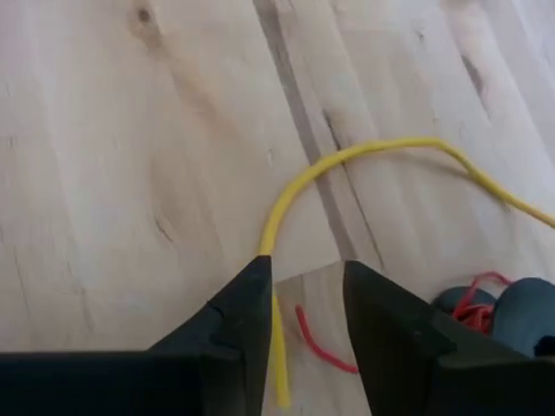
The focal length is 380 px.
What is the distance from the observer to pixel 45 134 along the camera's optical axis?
0.375 ft

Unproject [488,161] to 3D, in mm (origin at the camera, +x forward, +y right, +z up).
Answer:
(207, 116, 26)

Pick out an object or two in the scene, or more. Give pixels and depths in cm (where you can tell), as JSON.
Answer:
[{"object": "yellow cord", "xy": [365, 151]}, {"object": "dark spool", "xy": [533, 312], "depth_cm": 13.7}, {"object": "red cord", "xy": [311, 341]}]

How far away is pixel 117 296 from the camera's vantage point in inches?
4.32

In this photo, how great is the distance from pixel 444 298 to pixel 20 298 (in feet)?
0.507

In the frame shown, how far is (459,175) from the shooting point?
193 millimetres

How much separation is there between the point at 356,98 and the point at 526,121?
134mm

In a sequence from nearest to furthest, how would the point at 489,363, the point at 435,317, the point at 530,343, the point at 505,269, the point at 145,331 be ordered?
the point at 489,363 < the point at 435,317 < the point at 145,331 < the point at 530,343 < the point at 505,269

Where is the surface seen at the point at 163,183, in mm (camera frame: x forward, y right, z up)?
(126, -38, 8)

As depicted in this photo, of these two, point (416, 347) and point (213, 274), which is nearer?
point (416, 347)

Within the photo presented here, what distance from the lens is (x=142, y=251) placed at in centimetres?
11.7

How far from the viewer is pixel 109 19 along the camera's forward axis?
134mm

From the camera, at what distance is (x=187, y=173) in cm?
13.0

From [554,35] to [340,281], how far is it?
28.9 cm

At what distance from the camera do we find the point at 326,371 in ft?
0.430

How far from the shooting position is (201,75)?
0.473ft

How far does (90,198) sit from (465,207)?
168mm

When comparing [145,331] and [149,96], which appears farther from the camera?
[149,96]
